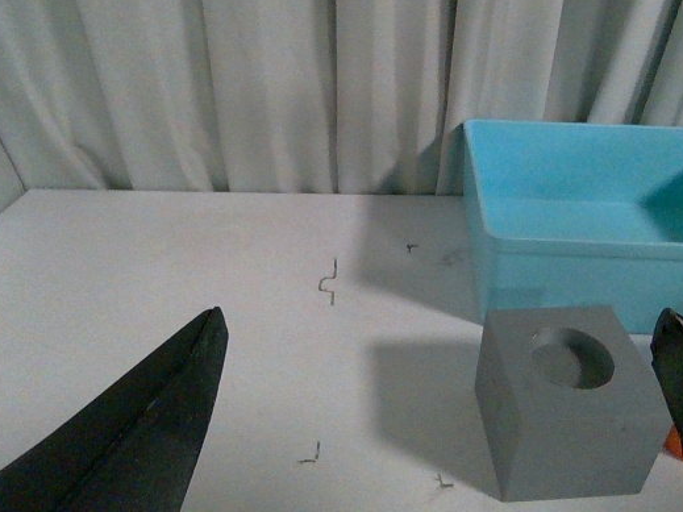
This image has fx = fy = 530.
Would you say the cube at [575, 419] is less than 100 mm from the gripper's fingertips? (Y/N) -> N
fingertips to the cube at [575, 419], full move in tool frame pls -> 99 mm to the right, 179 mm down and 114 mm forward
